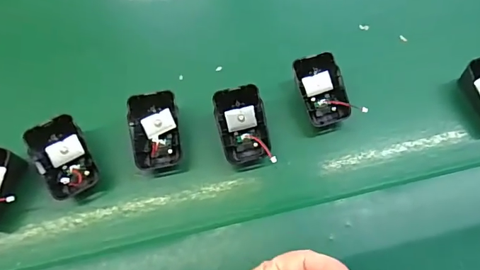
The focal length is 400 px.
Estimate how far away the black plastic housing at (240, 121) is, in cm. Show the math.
Edges: (234, 88), (251, 167)
Physical span ≈ 7.6 cm
Span in pixels = √((251 - 234)² + (167 - 88)²) = 81 px
Depth = focal length · physical span / span in pixels = 400 · 7.6 / 81 = 37.5 cm
